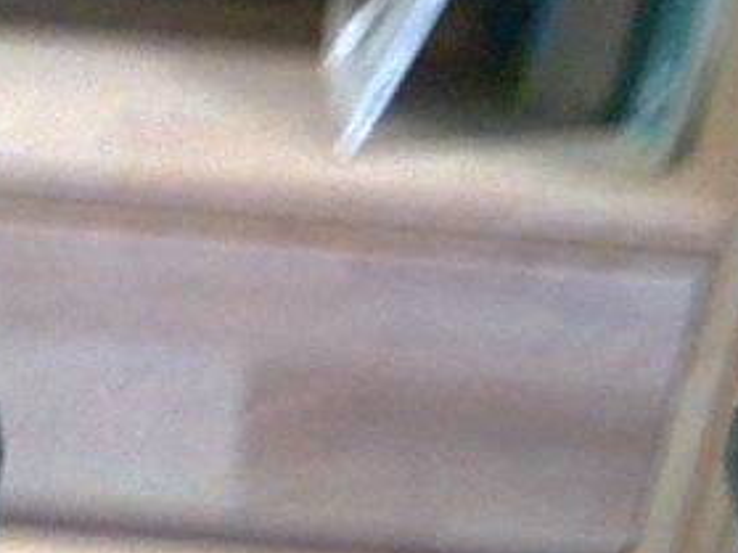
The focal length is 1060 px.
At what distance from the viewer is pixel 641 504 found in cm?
42.6

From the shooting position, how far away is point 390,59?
0.38m

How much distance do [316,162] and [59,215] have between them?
0.09 m

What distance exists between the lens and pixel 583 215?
1.225ft

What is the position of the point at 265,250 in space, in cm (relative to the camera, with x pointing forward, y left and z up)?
(37.7, 3.7, 1.0)

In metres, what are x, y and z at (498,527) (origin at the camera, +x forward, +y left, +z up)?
(0.434, -0.051, -0.100)

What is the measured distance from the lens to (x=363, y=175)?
0.37 meters

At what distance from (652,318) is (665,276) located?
0.056 feet

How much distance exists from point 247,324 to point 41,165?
0.09 m

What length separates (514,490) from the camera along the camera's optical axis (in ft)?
1.39

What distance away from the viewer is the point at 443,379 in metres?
0.40

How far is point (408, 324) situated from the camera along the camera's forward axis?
1.283 feet

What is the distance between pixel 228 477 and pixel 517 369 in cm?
12.0

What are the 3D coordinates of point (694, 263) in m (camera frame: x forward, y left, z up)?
(0.378, -0.112, 0.005)

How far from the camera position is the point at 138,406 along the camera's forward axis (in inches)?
15.85

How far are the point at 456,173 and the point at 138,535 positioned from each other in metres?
0.20

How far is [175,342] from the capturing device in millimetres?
392

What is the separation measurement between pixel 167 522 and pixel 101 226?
0.13m
